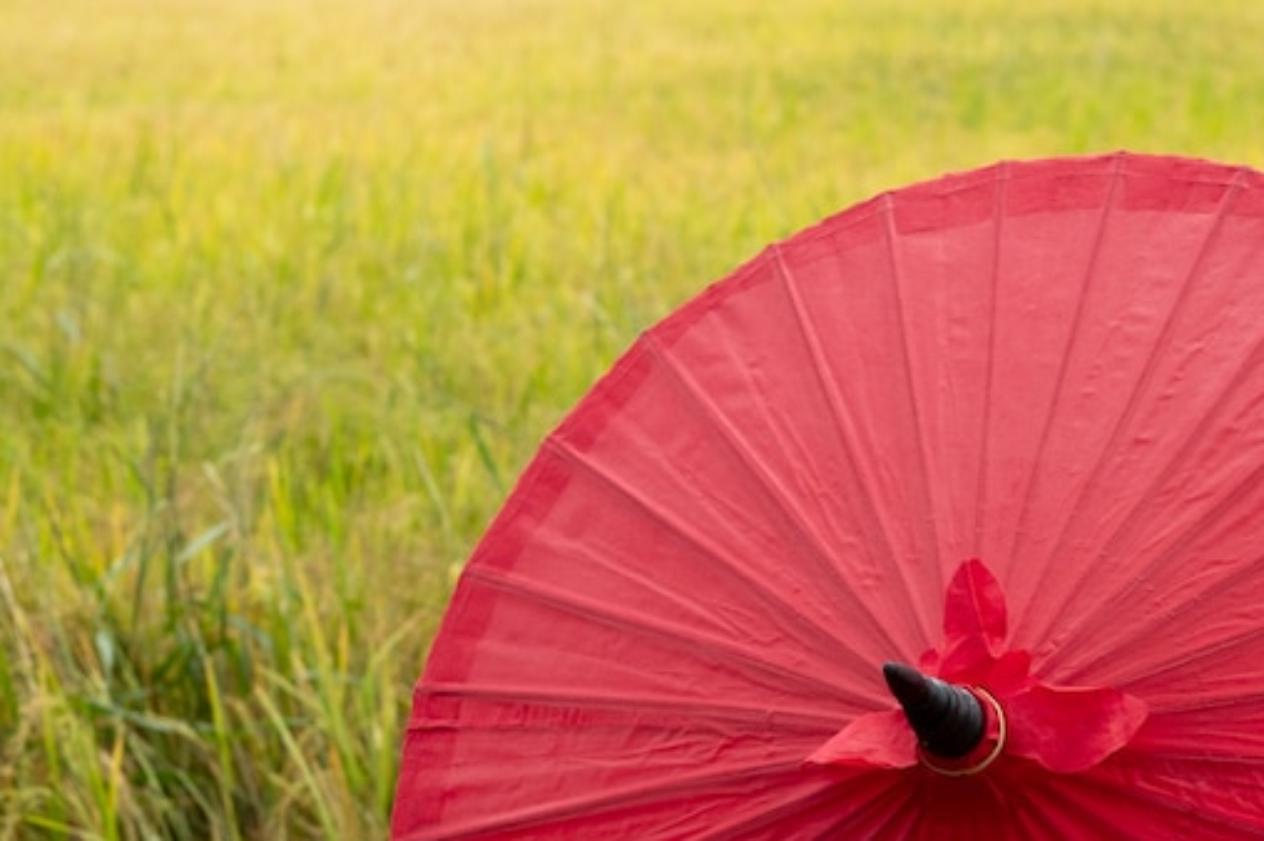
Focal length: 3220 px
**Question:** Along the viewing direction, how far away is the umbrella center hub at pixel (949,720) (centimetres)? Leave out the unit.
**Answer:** 196.0

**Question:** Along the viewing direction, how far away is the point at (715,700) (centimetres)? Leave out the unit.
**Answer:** 224.8

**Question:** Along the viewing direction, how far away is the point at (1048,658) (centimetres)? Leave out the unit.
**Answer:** 212.9

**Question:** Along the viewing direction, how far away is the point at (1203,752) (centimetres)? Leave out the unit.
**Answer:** 209.3

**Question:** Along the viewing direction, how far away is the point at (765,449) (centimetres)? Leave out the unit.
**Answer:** 238.4

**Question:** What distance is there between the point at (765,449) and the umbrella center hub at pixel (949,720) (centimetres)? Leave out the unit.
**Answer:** 47.2

